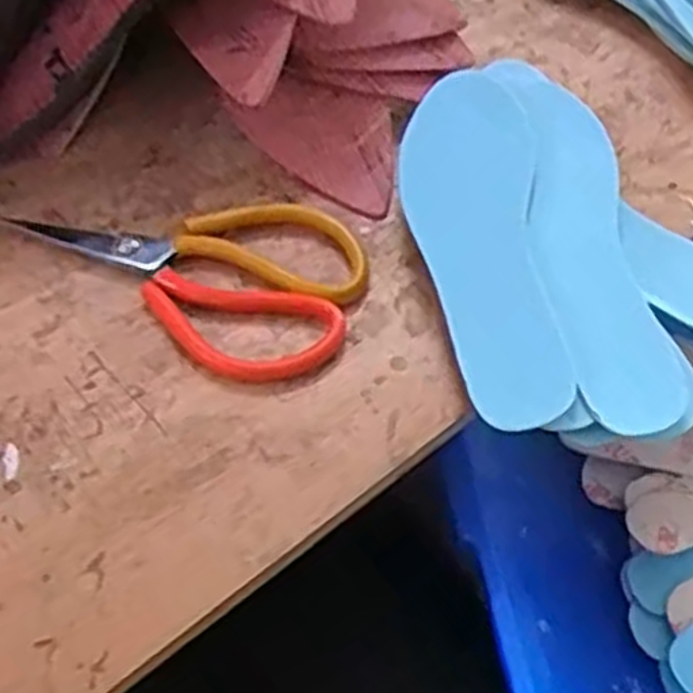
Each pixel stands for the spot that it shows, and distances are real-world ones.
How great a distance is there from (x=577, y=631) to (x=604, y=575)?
0.173 feet

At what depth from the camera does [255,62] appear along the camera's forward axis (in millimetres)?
523

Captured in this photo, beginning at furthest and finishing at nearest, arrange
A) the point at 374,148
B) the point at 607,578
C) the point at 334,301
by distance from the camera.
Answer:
the point at 607,578 > the point at 374,148 > the point at 334,301

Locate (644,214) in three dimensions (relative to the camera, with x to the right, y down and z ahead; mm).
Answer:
(166, -73, 513)

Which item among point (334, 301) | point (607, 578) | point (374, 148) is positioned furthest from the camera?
point (607, 578)

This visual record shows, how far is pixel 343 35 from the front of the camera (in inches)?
21.63

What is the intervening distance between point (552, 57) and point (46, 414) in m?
0.37

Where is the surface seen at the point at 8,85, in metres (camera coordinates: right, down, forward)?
(-0.173, -0.135, 0.542)

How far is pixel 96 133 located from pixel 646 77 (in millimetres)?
329

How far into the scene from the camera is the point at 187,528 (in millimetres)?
438

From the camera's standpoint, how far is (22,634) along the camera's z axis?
16.46 inches

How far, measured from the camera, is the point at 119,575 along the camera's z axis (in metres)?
0.43

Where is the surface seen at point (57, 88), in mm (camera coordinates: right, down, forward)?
(-151, -136, 549)

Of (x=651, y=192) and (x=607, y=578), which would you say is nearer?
(x=651, y=192)

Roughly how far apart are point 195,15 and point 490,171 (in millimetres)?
172

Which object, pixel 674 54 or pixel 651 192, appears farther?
pixel 674 54

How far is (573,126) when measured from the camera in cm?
52.3

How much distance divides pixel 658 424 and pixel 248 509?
0.20m

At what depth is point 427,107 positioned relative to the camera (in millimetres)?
538

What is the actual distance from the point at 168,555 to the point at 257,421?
0.08 meters

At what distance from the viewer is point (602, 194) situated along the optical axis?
495 mm

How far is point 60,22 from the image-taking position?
527 mm
